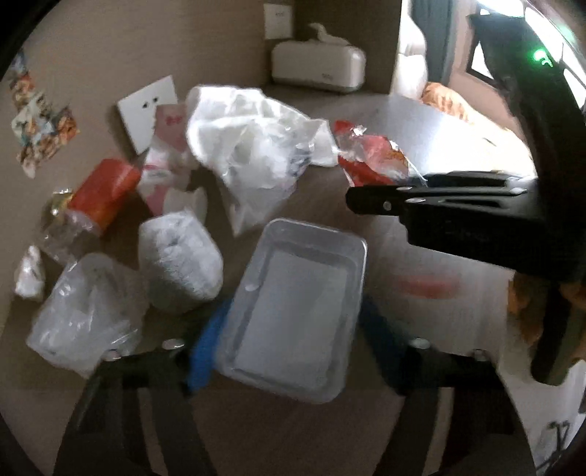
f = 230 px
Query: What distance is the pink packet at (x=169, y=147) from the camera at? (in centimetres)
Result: The depth is 18.1 cm.
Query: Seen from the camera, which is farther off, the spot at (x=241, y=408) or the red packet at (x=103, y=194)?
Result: That would be the red packet at (x=103, y=194).
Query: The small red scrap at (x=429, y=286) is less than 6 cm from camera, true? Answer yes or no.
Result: No.
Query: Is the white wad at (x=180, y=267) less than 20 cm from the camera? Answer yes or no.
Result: Yes.
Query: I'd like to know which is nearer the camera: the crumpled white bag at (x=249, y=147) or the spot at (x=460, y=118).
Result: The crumpled white bag at (x=249, y=147), by the look of it.
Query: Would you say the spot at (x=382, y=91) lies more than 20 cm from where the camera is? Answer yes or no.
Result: Yes.
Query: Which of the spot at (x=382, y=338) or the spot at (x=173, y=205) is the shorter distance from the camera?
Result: Closer: the spot at (x=382, y=338)
